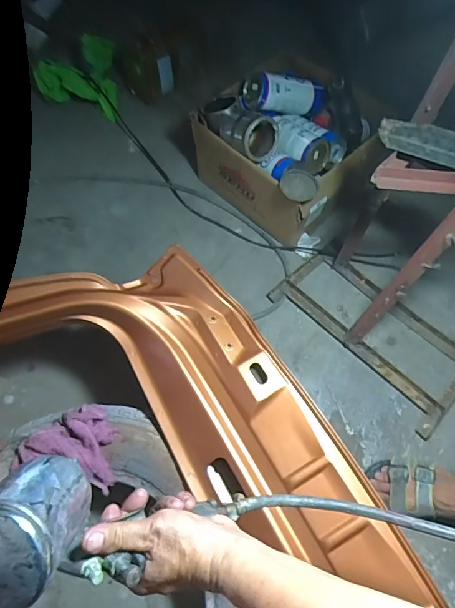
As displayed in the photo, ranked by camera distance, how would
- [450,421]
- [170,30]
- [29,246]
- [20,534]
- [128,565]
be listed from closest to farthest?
[20,534]
[128,565]
[450,421]
[29,246]
[170,30]

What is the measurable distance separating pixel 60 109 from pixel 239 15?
613 mm

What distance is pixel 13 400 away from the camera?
93.3cm

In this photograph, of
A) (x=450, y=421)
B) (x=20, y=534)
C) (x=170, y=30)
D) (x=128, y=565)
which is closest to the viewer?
(x=20, y=534)

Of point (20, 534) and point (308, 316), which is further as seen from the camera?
point (308, 316)

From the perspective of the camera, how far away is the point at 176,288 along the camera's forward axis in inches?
29.12

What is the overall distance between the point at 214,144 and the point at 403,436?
2.646ft

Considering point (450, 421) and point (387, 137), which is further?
point (450, 421)

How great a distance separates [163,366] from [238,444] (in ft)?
0.589

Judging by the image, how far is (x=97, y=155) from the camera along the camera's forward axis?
1.253 m

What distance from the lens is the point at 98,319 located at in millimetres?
720

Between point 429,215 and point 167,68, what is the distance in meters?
0.868

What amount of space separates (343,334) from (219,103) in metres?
0.653

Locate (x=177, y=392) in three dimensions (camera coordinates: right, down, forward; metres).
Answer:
(-0.085, 0.150, 0.700)

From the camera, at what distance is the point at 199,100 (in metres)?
1.503

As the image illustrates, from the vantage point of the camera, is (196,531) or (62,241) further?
(62,241)

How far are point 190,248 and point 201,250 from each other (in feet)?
0.103

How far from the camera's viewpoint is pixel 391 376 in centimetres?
93.4

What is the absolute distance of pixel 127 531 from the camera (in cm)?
36.3

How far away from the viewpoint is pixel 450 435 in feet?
2.922

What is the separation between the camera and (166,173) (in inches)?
47.97

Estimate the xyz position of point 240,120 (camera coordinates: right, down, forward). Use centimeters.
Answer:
(3.1, -42.5, 96.0)

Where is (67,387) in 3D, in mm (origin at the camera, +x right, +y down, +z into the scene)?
(-361, 189, 936)
